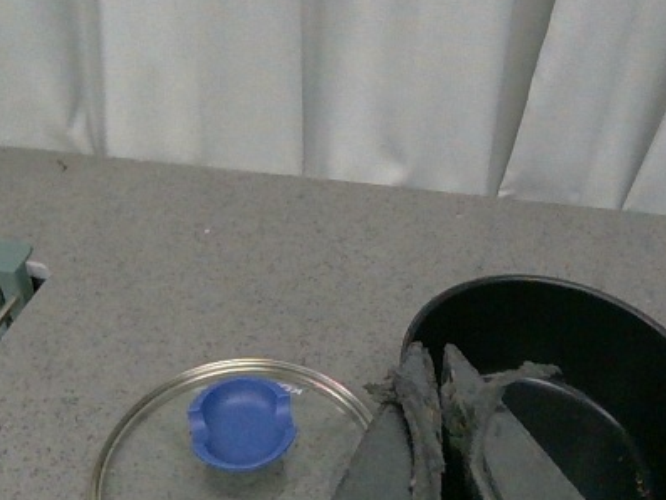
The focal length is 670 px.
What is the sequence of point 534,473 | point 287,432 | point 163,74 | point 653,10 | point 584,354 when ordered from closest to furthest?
point 534,473
point 287,432
point 584,354
point 653,10
point 163,74

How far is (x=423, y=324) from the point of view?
38.6 centimetres

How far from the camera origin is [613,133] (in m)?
0.621

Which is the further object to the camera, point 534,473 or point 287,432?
point 287,432

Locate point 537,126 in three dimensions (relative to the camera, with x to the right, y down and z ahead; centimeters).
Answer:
(18.7, -11.3, 60.3)

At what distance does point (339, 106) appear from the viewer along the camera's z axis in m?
0.642

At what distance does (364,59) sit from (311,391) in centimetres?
31.6

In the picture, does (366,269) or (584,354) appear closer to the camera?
(584,354)

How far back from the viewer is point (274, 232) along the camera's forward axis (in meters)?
0.599

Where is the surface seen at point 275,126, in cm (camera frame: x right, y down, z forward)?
(-5.5, -11.9, 64.9)

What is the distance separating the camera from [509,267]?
573 mm

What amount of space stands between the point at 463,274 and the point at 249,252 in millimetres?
182

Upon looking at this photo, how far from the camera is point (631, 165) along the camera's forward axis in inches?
25.11

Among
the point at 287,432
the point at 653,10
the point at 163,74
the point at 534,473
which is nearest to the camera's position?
the point at 534,473

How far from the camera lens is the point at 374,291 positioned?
0.537 meters

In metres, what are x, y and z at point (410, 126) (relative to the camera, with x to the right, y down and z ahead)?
(0.073, -0.117, 0.633)

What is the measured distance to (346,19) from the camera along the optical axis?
0.591 metres

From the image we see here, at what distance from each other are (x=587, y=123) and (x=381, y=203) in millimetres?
205

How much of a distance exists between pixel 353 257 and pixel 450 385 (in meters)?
0.487

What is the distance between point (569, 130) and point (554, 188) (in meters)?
0.068

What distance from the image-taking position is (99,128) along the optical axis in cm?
68.8

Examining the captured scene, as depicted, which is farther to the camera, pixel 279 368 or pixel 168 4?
pixel 168 4

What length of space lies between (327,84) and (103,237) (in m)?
0.246
